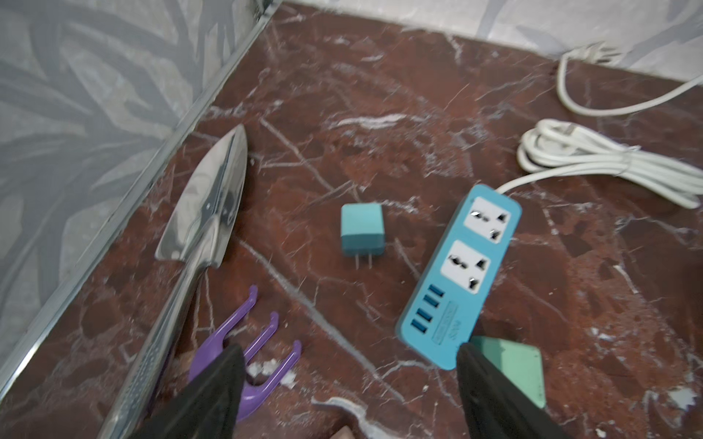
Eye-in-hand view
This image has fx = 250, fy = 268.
What is the 3D position of the teal plug relative to the camera, given as x, y, z in cm with axes x right, y down, z forward?
(1.2, -0.2, 24.2)
If the gripper's fingertips are the origin and the axes are the camera's (x right, y down, z forward), what are the blue power strip's coordinates in cm?
(7.7, 2.0, 11.0)
